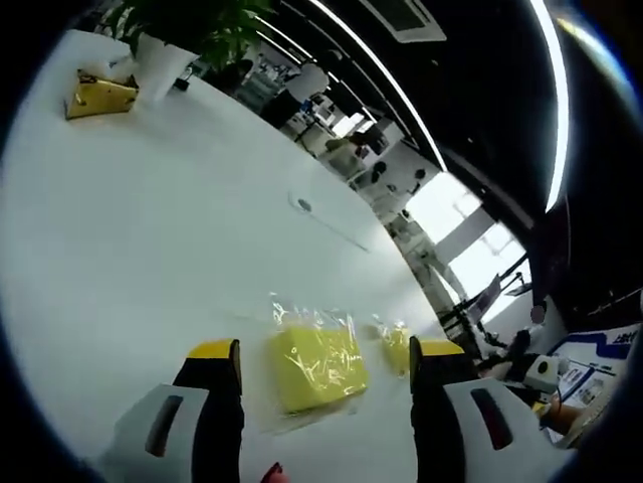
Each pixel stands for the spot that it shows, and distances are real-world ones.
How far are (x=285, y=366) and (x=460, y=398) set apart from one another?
0.471 feet

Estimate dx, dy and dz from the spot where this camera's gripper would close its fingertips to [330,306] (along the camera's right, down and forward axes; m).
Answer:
(0.009, 0.042, 0.171)

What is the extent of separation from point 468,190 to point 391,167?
264.0 centimetres

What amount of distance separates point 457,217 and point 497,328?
284.5 centimetres

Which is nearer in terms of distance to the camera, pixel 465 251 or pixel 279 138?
pixel 279 138

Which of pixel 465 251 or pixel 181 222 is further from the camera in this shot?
pixel 465 251

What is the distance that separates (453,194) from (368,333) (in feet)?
18.92

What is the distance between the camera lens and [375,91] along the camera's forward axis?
5.02m

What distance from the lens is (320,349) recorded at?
169 mm

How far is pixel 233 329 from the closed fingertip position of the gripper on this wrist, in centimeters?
9.1

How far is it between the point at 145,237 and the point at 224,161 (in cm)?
23.9

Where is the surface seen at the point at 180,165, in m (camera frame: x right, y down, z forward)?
(-0.203, -0.107, 0.233)

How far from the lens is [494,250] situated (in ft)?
12.27

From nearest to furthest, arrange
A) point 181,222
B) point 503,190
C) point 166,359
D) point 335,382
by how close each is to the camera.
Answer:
point 166,359 → point 335,382 → point 181,222 → point 503,190

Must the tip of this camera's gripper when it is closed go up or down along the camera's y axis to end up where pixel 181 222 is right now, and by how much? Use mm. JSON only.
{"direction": "up", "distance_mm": 70}

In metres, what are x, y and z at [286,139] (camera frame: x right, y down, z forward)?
(-0.170, -0.447, 0.844)

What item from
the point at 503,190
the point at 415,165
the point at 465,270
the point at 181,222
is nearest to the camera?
the point at 181,222

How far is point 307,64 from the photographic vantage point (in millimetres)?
1839

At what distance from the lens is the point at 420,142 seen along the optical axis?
223.28 inches

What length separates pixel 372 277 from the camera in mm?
503

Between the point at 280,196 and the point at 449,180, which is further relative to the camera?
the point at 449,180

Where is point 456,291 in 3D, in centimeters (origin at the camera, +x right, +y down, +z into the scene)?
(281.0, 106.0, 386.1)

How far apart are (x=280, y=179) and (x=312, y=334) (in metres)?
0.39

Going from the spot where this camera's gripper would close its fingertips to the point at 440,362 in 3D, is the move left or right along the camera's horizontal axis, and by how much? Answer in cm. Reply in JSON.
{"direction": "right", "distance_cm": 4.9}

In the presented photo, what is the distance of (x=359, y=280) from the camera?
0.43m

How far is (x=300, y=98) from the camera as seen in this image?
213.5 centimetres

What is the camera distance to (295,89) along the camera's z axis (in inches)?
80.51
